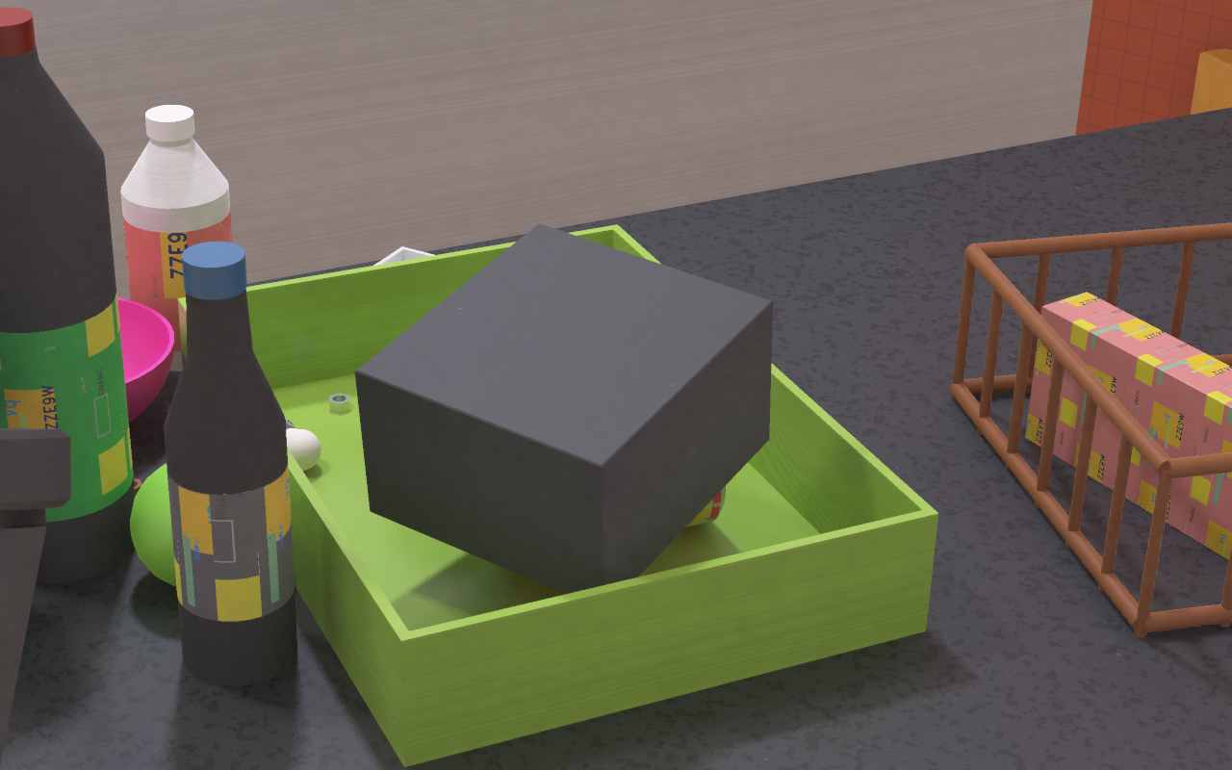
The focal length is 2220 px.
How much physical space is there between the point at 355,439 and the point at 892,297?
0.42m

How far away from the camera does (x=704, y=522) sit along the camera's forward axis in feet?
4.19

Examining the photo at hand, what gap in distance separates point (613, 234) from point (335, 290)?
0.19 metres

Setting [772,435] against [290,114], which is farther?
[290,114]

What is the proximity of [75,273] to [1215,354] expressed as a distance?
77.3 cm

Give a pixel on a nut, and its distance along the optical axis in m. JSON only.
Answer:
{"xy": [339, 402], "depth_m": 1.395}

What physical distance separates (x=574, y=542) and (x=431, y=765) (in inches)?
5.18

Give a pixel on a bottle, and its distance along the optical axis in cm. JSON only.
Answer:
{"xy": [228, 486], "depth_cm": 109.0}

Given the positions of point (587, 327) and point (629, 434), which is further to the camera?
point (587, 327)

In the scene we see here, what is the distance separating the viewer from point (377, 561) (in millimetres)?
1248

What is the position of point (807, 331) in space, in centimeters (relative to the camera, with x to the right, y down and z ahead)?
(13.1, -3.7, 152.1)

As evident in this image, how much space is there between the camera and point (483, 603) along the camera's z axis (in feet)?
3.98

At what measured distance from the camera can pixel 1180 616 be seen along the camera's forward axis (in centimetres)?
120.5

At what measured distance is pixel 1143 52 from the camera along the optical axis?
360.8cm

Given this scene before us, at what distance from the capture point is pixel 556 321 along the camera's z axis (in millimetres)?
1181

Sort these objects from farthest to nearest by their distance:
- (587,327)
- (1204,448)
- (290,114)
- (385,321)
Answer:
(290,114) > (385,321) > (1204,448) > (587,327)

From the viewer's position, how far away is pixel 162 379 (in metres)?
1.35

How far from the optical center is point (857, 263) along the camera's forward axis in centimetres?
162.1

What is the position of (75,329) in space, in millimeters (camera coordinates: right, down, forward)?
(-283, -29, 1164)
